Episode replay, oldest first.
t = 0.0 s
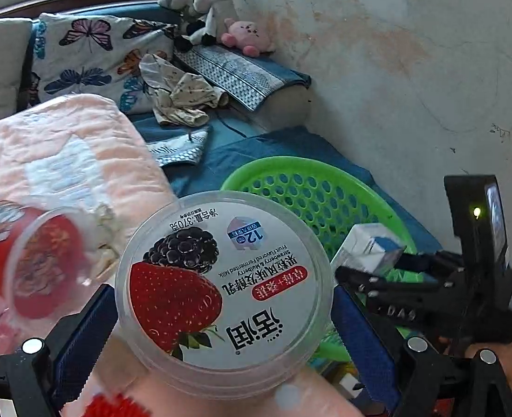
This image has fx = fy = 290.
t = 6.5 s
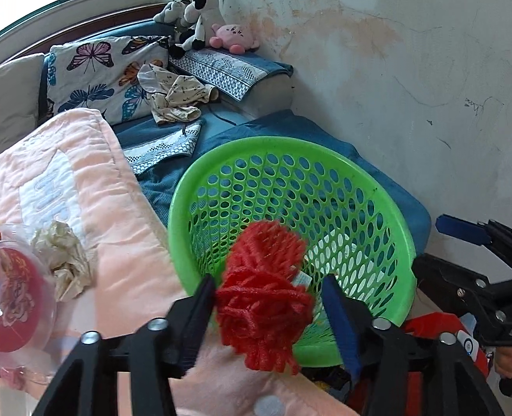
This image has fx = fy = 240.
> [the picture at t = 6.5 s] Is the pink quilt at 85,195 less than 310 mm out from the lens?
Yes.
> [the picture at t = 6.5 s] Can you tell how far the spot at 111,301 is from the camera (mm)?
162 mm.
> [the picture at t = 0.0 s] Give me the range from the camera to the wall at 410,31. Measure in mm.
639 mm.
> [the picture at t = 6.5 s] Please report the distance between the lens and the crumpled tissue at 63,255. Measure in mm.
144 mm.
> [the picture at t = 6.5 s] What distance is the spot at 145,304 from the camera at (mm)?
165 mm.
